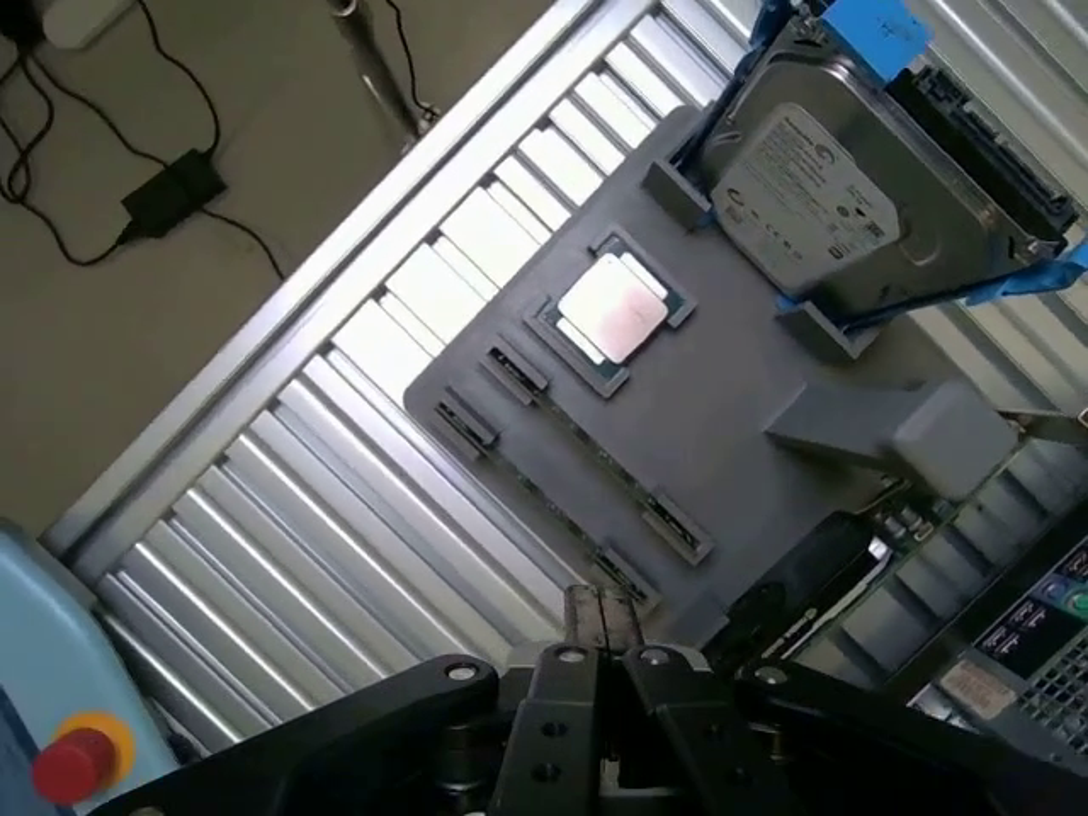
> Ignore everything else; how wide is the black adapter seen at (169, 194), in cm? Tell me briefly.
The black adapter seen at (169, 194) measures 9.3 centimeters across.
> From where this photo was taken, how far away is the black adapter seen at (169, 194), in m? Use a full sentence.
Seen from the camera, the black adapter seen at (169, 194) lies at a depth of 1.210 meters.
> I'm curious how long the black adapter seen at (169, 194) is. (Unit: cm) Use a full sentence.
The longest measurement of the black adapter seen at (169, 194) is around 20.2 centimeters.
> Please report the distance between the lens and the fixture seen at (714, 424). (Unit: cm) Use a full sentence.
Seen from the camera, the fixture seen at (714, 424) lies at a depth of 33.2 centimeters.
